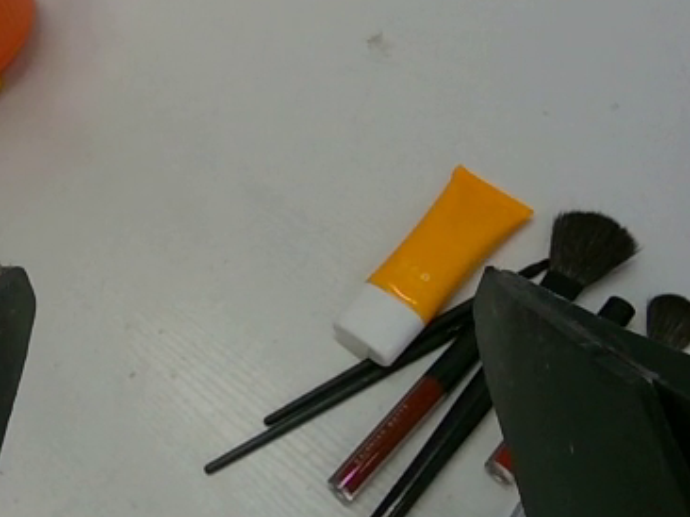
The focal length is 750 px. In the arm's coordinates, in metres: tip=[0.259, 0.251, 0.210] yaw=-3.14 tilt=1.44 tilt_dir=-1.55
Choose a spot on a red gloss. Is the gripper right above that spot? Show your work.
Red gloss: pixel (396, 433)
Where the gripper would land: (296, 492)
Offset right in the picture ≈ 0.045 m
Offset up in the picture ≈ 0.023 m
Picture right, in the arm's axes = (cos(yaw), sin(yaw)) = (cos(-3.14), sin(-3.14)) = (-1.000, -0.002)
Picture up, in the arm's axes = (-sin(yaw), cos(yaw)) = (0.002, -1.000)
Move = offset right * picture right + offset up * picture up = 0.045 * (-1.000, -0.002) + 0.023 * (0.002, -1.000) = (-0.045, -0.023) m
New position = tip + move = (0.259, 0.251) + (-0.045, -0.023) = (0.214, 0.228) m
Distance to move = sqrt((-0.045)^2 + (-0.023)^2) = 0.051 m
Lined up (within 0.02 m)? 0.051 >= 0.02, so no
